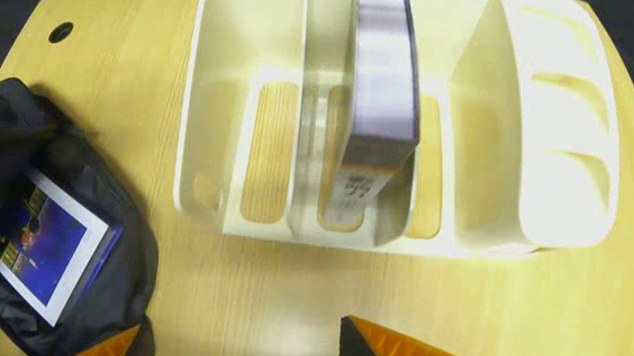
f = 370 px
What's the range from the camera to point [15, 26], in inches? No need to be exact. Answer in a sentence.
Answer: Along the camera's viewing axis, point [15, 26] is 23 in out.
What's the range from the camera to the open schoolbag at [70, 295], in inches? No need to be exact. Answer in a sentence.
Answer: Along the camera's viewing axis, the open schoolbag at [70, 295] is 13 in out.
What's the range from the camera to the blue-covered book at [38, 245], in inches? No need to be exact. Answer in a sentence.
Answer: Along the camera's viewing axis, the blue-covered book at [38, 245] is 13 in out.
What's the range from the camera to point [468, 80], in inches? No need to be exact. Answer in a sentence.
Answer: Along the camera's viewing axis, point [468, 80] is 13 in out.
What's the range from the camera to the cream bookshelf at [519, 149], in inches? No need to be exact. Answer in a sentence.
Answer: Along the camera's viewing axis, the cream bookshelf at [519, 149] is 9 in out.
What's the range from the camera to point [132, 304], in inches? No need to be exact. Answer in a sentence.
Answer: Along the camera's viewing axis, point [132, 304] is 13 in out.
